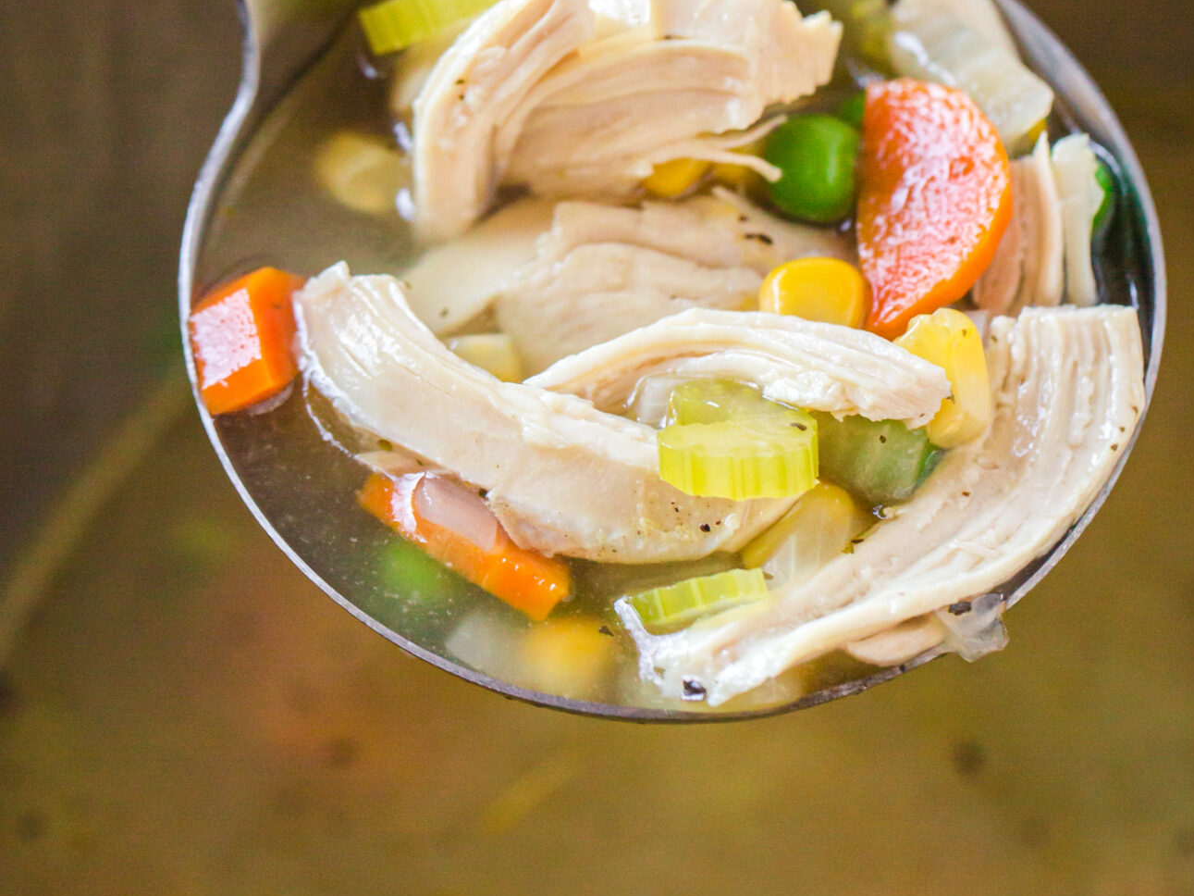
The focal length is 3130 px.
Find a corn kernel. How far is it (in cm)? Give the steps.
Position in the image: (961, 368)
Opposite edges: (939, 308), (970, 437)
Apparent size = √((970 − 939)² + (437 − 308)²) = 133 px
Actual size ≈ 1.1 cm
Distance from the camera = focal length × actual size ÷ apparent size = 3130 × 1.1 ÷ 133 = 25.9 cm
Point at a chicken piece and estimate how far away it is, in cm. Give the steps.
Position in the image: (948, 511)
Opposite edges: (669, 697), (1138, 359)
Apparent size = √((1138 − 669)² + (697 − 359)²) = 578 px
Actual size ≈ 4.7 cm
Distance from the camera = focal length × actual size ÷ apparent size = 3130 × 4.7 ÷ 578 = 25.5 cm
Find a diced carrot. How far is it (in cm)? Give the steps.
Position in the image: (926, 197)
Opposite edges: (899, 335), (937, 81)
Apparent size = √((937 − 899)² + (335 − 81)²) = 257 px
Actual size ≈ 2.2 cm
Distance from the camera = focal length × actual size ÷ apparent size = 3130 × 2.2 ÷ 257 = 26.8 cm
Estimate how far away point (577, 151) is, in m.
0.273
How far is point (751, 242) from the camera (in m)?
0.271
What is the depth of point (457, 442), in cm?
25.4
